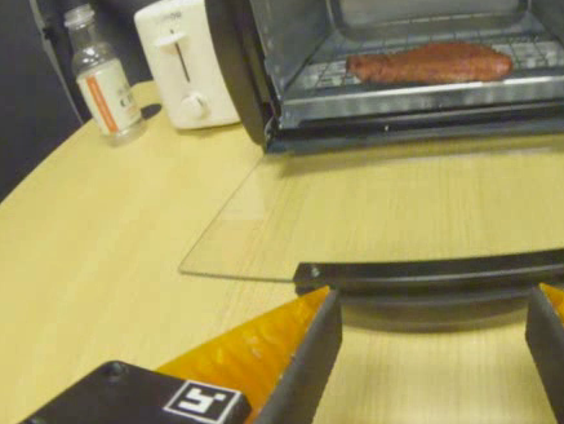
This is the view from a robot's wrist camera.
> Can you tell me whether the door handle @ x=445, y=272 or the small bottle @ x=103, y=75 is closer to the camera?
door handle
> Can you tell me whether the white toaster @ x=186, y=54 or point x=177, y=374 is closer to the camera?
point x=177, y=374
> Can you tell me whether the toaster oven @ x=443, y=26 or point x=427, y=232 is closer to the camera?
point x=427, y=232
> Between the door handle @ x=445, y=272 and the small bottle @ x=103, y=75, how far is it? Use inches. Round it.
18
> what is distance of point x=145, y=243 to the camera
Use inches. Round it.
13
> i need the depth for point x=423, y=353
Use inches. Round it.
7
